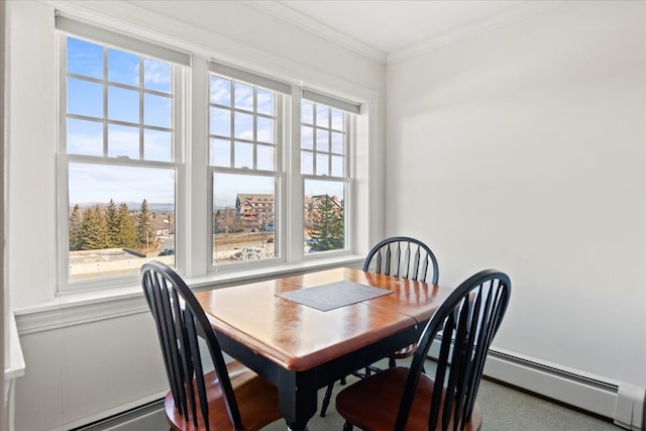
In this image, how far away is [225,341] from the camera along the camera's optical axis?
142 centimetres

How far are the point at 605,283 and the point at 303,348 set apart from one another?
209cm

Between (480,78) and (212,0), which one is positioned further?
(480,78)

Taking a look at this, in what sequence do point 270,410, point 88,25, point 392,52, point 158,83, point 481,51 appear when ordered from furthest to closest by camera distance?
1. point 392,52
2. point 481,51
3. point 158,83
4. point 88,25
5. point 270,410

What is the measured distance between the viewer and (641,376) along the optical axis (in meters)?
2.08

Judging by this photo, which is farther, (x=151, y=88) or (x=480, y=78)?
(x=480, y=78)

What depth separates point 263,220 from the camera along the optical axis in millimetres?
2729

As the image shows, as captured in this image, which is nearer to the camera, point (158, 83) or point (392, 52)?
point (158, 83)

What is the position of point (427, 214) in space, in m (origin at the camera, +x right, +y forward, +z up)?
(0.89, 3.10, 0.01)

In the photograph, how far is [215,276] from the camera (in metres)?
2.33

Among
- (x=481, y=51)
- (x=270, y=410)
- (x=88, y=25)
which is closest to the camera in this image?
(x=270, y=410)

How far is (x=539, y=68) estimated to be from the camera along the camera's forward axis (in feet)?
8.10

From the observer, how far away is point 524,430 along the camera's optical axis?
6.68ft

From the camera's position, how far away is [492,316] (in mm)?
1282

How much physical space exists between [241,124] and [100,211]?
1.07 meters

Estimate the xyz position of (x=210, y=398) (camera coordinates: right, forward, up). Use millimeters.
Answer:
(-445, 1433, -722)

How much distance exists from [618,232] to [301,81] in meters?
2.30

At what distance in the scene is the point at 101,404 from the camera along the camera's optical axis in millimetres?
1821

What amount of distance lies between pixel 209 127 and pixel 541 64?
2278mm

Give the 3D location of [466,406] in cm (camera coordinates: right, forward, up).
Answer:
(51, 128, -67)

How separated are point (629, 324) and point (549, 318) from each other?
1.36 ft

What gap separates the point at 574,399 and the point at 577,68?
6.80 ft

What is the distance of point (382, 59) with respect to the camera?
333 cm
